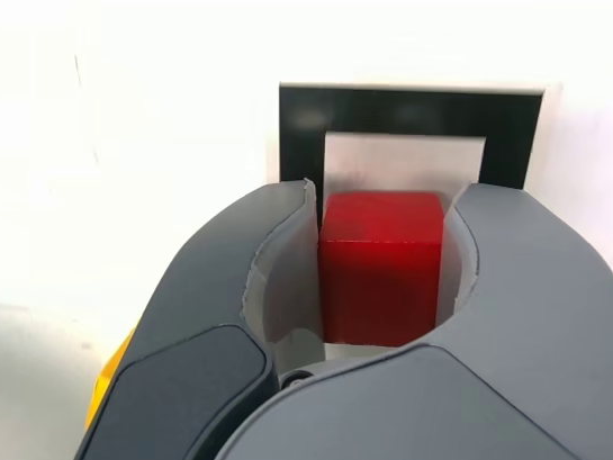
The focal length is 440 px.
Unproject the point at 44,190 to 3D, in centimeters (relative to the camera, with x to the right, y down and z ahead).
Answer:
(-11.4, -1.7, 19.1)

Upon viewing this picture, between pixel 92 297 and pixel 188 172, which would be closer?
pixel 188 172

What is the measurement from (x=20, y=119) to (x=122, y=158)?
4.3 cm

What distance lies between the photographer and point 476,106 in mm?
159

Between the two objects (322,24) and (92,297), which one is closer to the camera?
(322,24)

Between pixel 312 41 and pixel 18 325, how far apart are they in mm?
200

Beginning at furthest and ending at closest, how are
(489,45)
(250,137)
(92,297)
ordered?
(92,297)
(250,137)
(489,45)

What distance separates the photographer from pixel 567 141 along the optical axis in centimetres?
16.1

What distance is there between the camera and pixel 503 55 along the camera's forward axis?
5.97 inches

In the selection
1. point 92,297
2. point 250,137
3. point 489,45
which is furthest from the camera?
point 92,297

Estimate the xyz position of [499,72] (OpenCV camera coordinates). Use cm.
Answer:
(6.9, -5.6, 15.4)

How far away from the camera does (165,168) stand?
0.18 m

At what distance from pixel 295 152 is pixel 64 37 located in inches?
3.79

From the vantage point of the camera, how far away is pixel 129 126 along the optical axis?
17.5cm

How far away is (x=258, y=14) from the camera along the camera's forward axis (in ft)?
0.51

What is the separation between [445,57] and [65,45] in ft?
0.46

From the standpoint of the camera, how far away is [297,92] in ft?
0.54

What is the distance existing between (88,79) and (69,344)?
0.440 ft

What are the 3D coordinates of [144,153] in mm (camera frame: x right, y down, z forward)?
(-66, -31, 179)

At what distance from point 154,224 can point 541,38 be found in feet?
0.55

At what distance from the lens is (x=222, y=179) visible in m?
0.18

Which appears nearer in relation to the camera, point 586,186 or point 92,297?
point 586,186

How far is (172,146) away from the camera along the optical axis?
0.18 meters
